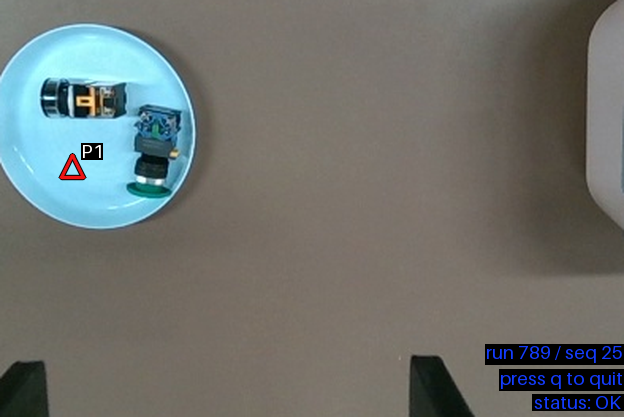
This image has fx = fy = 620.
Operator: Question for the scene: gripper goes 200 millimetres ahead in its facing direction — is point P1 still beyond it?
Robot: Yes
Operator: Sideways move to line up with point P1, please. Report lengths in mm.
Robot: 175 millimetres left
